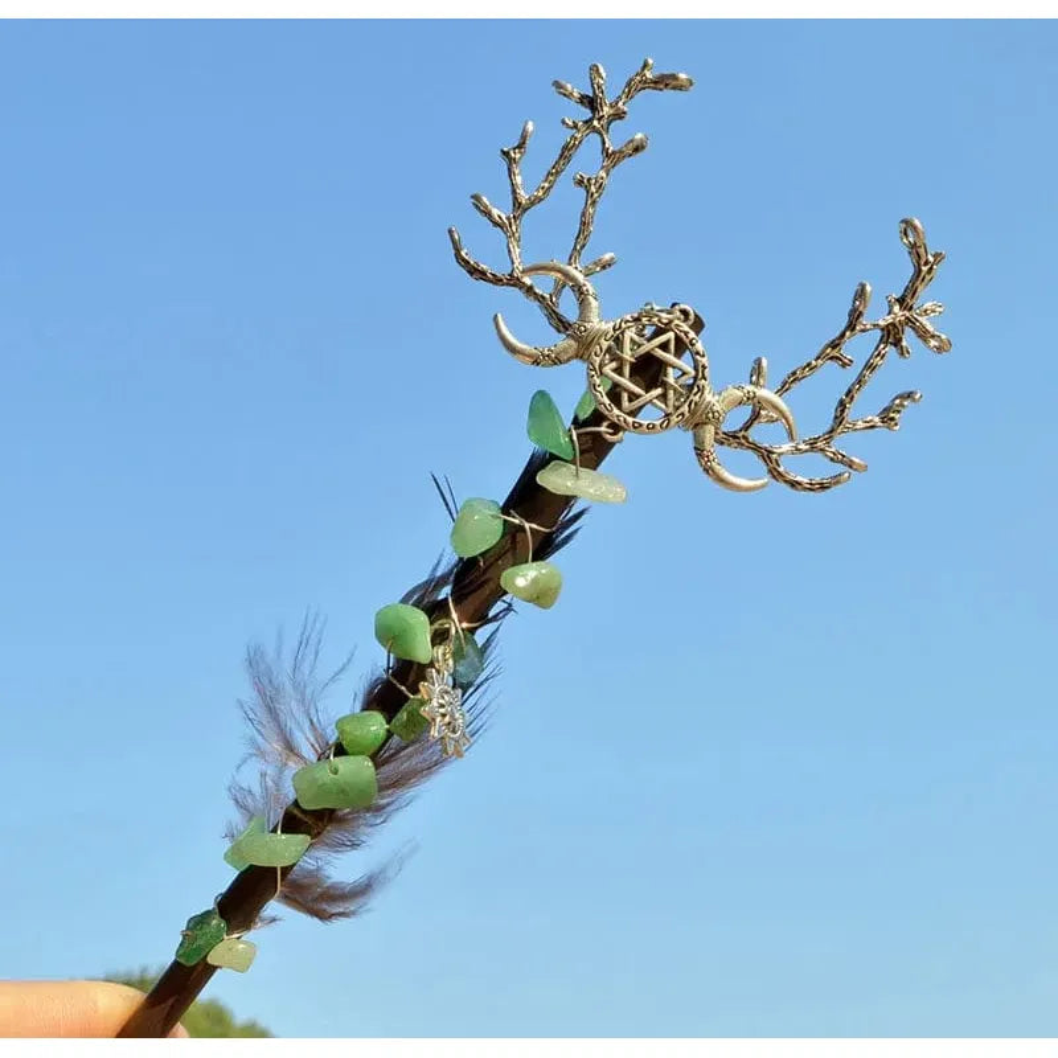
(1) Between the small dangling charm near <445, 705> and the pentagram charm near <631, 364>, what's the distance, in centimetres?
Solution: about 5.2 cm
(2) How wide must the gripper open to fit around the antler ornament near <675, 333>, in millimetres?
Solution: about 63 mm
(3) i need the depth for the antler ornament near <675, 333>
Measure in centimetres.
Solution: about 28.6 cm
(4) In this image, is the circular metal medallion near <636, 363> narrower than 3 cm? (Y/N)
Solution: Y
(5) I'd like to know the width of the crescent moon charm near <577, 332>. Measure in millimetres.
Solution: about 13 mm
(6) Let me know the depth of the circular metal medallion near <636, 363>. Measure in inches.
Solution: about 11.3 in
